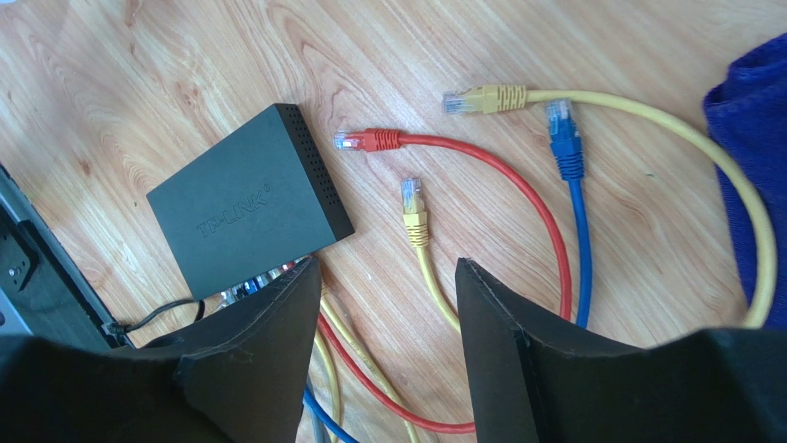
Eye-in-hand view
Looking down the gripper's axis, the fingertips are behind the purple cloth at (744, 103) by 6 cm.
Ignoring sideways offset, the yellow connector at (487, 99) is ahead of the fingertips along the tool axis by 10 cm.
